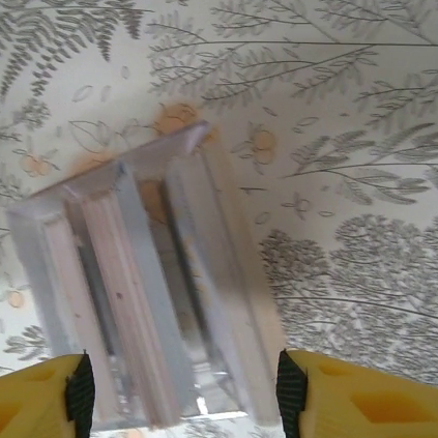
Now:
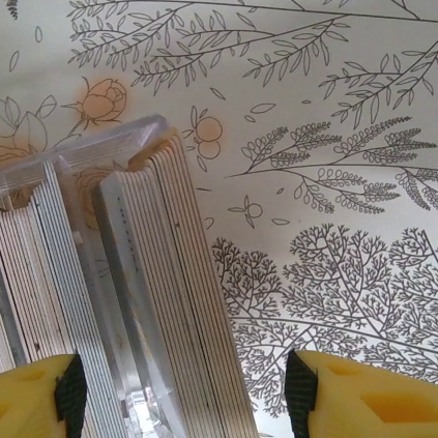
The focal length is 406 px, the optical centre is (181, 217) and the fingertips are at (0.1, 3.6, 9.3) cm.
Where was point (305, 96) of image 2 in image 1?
[343, 110]
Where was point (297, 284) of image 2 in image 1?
[343, 267]
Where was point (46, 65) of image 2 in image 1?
[130, 96]
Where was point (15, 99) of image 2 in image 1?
[105, 123]
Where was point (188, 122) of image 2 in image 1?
[246, 135]
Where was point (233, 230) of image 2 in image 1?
[286, 222]
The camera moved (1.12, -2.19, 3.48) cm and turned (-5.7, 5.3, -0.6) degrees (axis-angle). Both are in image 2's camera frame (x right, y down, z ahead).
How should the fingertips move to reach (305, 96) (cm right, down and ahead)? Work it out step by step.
In image 1: (343, 110)
Lens distortion: small
Without the rotation = (343, 110) rotated by (5.7, -5.3, 0.6) degrees = (306, 71)
Shift in y = 71 - 96 = -25 px
Pixels from centre = 71 - 217 = -146 px
Depth = (focal length * move down - pixels from centre * move ahead) / shift = (406 * (-2.19) - (-146) * 3.48) / (-25) = (-889.14 - (-508.08)) / (-25) = -381.06 / (-25) = 15.2 cm
Right of the camera = (x - centre x) * depth / focal length = (305 - 181) * 15.2 / 406 = 4.6 cm
Down from the camera = (y - centre y) * depth / focal length = (96 - 217) * 15.2 / 406 = -4.5 cm
From the fingertips = (right, down, depth) - fingertips = (4.6, -4.5, 15.2) - (0.1, 3.6, 9.3) = (4.5, -8.1, 5.9) cm
Would the fingertips close on that exact spot? no
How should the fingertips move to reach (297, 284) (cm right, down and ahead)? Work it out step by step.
In image 1: (343, 267)
Lens distortion: small
Without the rotation = (343, 267) rotated by (5.7, -5.3, 0.6) degrees = (300, 227)
Shift in y = 227 - 284 = -57 px
Pixels from centre = 227 - 217 = 10 px
Depth = (focal length * move down - pixels from centre * move ahead) / shift = (406 * (-2.19) - 10 * 3.48) / (-57) = (-889.14 - 34.8) / (-57) = -923.94 / (-57) = 16.2 cm
Right of the camera = (x - centre x) * depth / focal length = (297 - 181) * 16.2 / 406 = 4.6 cm
Down from the camera = (y - centre y) * depth / focal length = (284 - 217) * 16.2 / 406 = 2.7 cm
From the fingertips = (right, down, depth) - fingertips = (4.6, 2.7, 16.2) - (0.1, 3.6, 9.3) = (4.5, -0.9, 6.9) cm
Would the fingertips close on that exact spot? no
